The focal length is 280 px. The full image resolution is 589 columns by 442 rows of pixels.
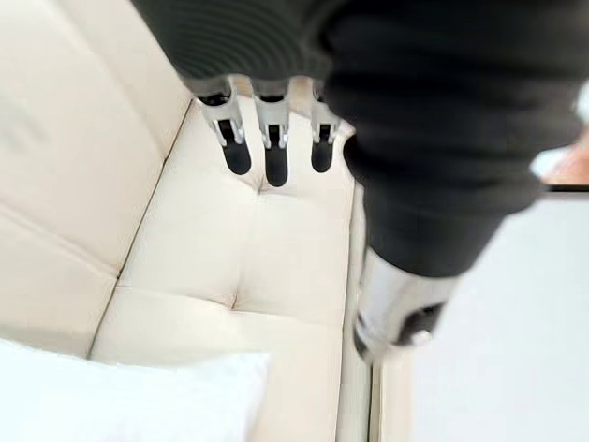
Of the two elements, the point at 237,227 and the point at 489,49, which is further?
the point at 237,227

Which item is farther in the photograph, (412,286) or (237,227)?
(237,227)

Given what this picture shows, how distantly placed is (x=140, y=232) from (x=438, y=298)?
56.1 centimetres

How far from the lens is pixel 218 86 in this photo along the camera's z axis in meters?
0.134

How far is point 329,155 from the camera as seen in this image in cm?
18.0

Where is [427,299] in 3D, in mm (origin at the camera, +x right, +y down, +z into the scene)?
(38, 22, 78)

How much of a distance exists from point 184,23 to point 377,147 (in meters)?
0.053

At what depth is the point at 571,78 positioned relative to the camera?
46 millimetres

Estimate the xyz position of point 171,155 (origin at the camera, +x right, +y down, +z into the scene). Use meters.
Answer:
(-0.257, -0.137, 0.610)

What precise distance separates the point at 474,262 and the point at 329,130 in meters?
0.114

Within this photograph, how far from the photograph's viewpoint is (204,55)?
7.5 centimetres

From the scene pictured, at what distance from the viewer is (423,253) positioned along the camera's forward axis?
6.8 cm

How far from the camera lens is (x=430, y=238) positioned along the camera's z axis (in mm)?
65

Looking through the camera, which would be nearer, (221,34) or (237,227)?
(221,34)

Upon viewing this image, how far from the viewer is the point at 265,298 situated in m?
0.536

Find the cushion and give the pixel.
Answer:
[129, 406]

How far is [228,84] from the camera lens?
0.454 ft

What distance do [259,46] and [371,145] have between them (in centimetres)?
3.6
